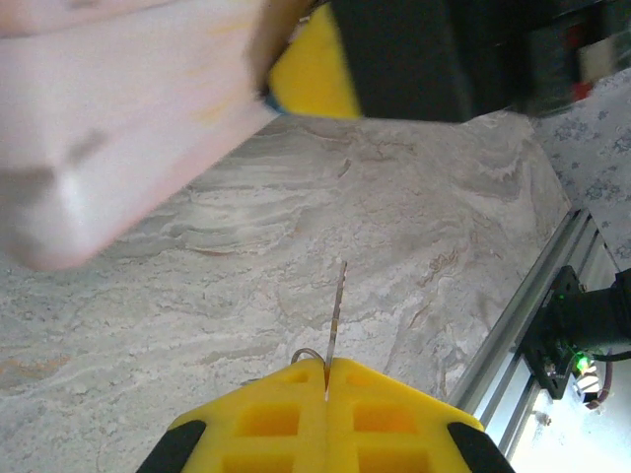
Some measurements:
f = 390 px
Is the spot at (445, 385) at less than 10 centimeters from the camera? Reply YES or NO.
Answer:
NO.
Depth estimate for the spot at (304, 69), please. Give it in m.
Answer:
0.13 meters or so.
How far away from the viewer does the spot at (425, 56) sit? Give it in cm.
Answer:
About 11 centimeters from the camera.
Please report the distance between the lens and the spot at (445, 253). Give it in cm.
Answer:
36 centimeters or so.
